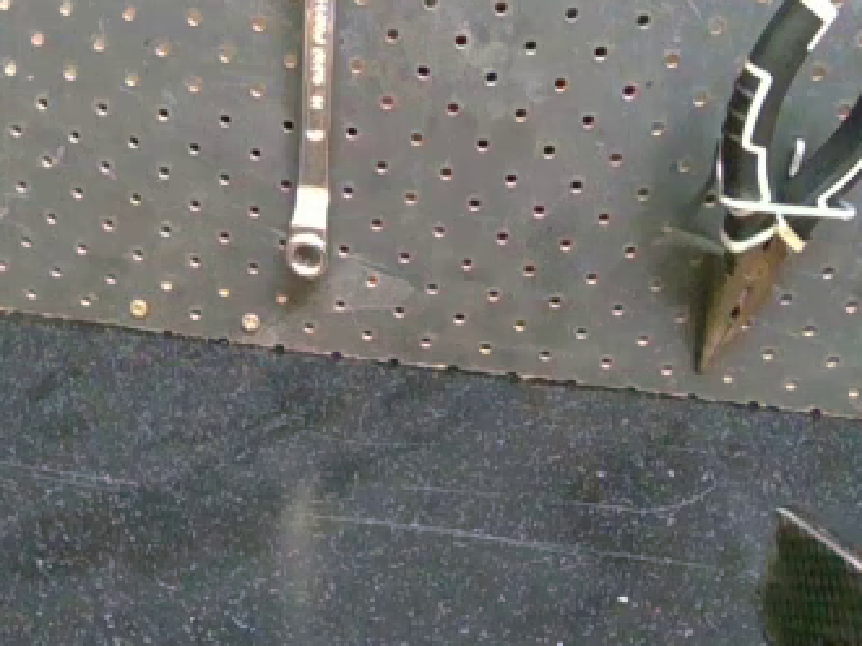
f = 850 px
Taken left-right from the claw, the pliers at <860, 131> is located 16 centimeters right.
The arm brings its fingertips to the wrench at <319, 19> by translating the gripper 2 centimeters left, 1 centimeter up and 25 centimeters forward.
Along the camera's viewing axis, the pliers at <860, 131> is 27 centimeters out.
